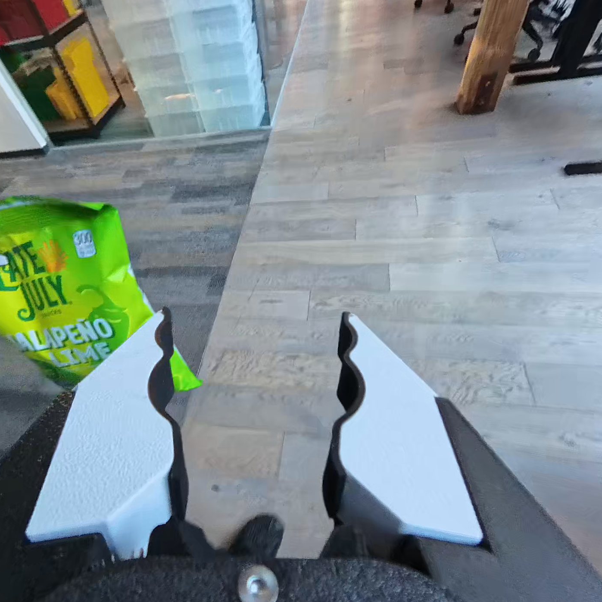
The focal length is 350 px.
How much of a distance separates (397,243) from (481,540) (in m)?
1.799

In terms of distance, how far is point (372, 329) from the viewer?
1.460m

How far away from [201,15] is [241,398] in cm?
233.8

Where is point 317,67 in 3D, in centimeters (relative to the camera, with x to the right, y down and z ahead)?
(11.0, -197.1, 334.9)

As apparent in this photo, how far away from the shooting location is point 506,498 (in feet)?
0.218

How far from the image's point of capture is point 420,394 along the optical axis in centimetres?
9.2

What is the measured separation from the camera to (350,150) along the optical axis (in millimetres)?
2390

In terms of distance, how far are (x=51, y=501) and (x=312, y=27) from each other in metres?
4.912

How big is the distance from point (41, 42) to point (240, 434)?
10.170 ft

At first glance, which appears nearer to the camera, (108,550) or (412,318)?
(108,550)

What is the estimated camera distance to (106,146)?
2.865 m

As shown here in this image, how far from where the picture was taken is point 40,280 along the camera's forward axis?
22.9cm

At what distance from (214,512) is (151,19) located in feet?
9.193

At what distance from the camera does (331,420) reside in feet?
3.950

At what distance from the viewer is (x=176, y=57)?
2.442 meters

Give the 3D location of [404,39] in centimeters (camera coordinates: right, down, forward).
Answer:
(86.5, -222.4, 350.5)

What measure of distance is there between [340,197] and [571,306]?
1.175 metres

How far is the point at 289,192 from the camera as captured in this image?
7.091 ft

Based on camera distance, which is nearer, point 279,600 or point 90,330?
point 279,600

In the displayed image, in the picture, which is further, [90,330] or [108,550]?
[90,330]

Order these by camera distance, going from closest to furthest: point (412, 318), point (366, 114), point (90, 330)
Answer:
1. point (90, 330)
2. point (412, 318)
3. point (366, 114)

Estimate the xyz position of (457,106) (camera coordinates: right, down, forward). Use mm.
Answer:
(991, -1226, 2601)

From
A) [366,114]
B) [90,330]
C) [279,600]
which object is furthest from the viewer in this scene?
[366,114]
